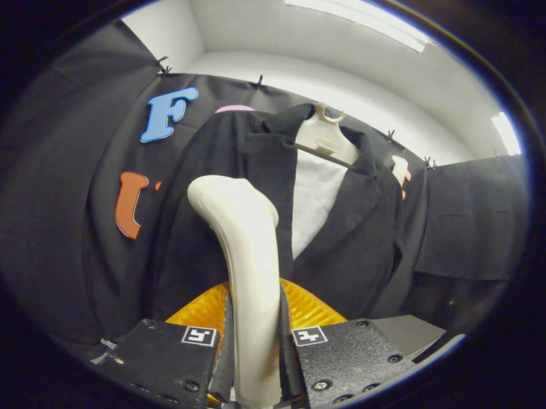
Operator: depth from camera for the jacket located at (205, 158)
Tell me briefly.
Robot: It's 9.6 in away.
Operator: depth from camera for the point at (331, 156)
Tell me briefly.
Robot: It's 11.2 in away.
Operator: depth from camera for the point at (294, 88)
Tell me briefly.
Robot: It's 31.1 in away.
Operator: depth from camera for the point at (140, 243)
Tell me briefly.
Robot: It's 8.6 in away.
Operator: depth from camera for the point at (195, 307)
Tell me briefly.
Robot: It's 3.4 in away.
Operator: depth from camera for the point at (233, 140)
Tell me briefly.
Robot: It's 10.2 in away.
Operator: The point at (305, 211) and the point at (290, 311): which one is nearer to the camera? Tell me briefly.
Robot: It looks like the point at (290, 311) is nearer.
